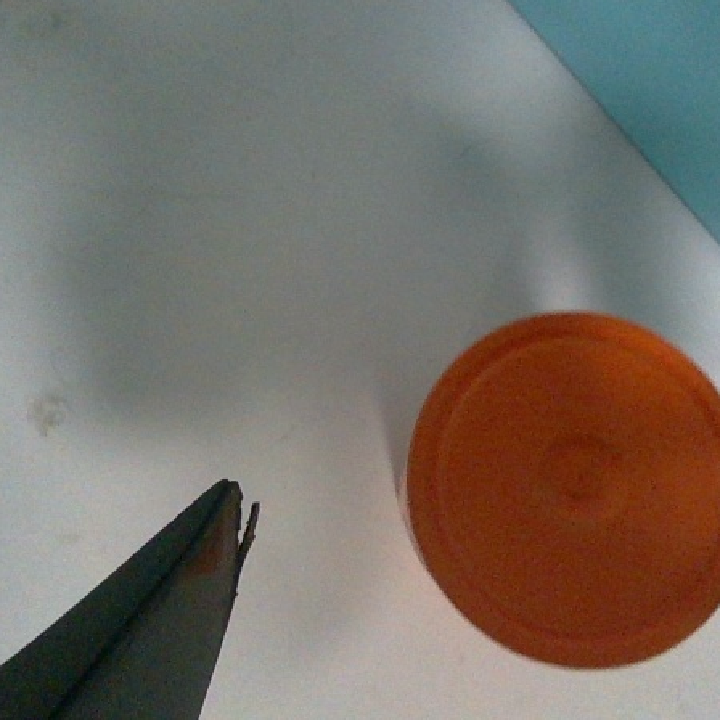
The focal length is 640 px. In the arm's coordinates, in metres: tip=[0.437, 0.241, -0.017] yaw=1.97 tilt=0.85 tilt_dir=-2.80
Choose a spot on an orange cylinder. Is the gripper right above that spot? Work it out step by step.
Orange cylinder: at (579, 503)
Where the gripper would land: (473, 485)
Error right in the picture ≈ 0.011 m
Error up in the picture ≈ -0.004 m
Picture right, in the arm's axes = (cos(yaw), sin(yaw)) = (cos(1.97), sin(1.97)) = (-0.389, 0.921)
Picture up, in the arm's axes = (-sin(yaw), cos(yaw)) = (-0.921, -0.389)
Move = error right * picture right + error up * picture up = 0.011 * (-0.389, 0.921) + (-0.004) * (-0.921, -0.389) = (-0.001, 0.012) m
Goal = tip + move = (0.437, 0.241) + (-0.001, 0.012) = (0.436, 0.253) m
Length of the move = sqrt((-0.001)^2 + 0.012^2) = 0.012 m
Lined up (within 0.02 m)? 0.012 < 0.02, so yes
